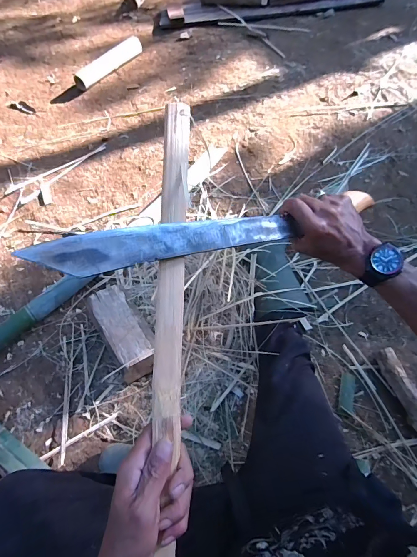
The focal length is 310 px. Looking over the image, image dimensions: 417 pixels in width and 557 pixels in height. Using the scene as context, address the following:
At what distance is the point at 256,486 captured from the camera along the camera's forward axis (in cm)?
52.2

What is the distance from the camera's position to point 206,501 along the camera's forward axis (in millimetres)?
471

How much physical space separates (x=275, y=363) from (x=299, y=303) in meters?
0.24

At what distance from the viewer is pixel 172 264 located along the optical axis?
34.1 centimetres

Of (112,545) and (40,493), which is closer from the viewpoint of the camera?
(112,545)

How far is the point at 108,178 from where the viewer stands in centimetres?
146.2

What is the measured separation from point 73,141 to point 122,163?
0.36 metres

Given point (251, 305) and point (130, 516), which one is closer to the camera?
point (130, 516)

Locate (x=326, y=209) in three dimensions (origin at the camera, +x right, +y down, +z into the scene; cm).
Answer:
(14.1, -8.3, 37.5)

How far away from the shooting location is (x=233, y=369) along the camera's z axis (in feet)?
2.97

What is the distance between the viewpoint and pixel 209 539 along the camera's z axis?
43.2cm

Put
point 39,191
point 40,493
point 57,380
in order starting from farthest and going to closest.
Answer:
point 39,191, point 57,380, point 40,493

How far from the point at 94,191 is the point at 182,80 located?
38.46 inches

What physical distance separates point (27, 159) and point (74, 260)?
1592 millimetres

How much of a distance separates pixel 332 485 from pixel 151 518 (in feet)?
1.09

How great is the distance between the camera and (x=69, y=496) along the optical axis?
40.7cm

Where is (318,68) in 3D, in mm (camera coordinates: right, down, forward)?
(658, -1244, 1868)

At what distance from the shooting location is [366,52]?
6.232 feet

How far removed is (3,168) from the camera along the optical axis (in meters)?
1.52

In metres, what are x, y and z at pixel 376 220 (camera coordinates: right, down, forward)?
(0.630, -0.217, 1.180)

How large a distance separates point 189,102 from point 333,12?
1.39m

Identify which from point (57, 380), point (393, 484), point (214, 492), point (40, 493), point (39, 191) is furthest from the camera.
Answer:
point (39, 191)

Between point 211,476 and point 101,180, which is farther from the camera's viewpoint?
point 101,180
